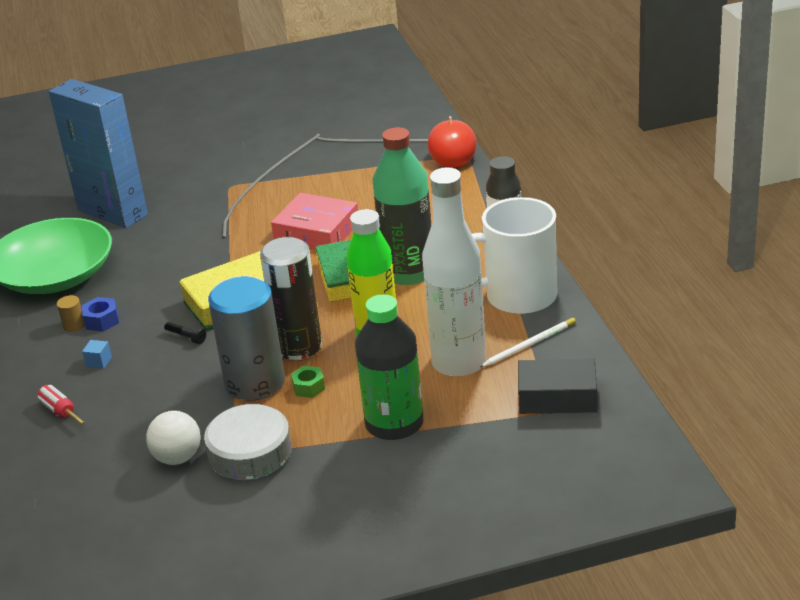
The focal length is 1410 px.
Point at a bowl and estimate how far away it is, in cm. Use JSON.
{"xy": [52, 255], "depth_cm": 178.4}
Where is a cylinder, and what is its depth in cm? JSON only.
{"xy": [70, 313], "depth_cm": 163.3}
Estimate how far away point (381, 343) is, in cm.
138.0
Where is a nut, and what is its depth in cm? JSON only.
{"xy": [308, 381], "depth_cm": 150.4}
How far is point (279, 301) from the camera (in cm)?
151.5
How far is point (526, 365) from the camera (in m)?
1.472
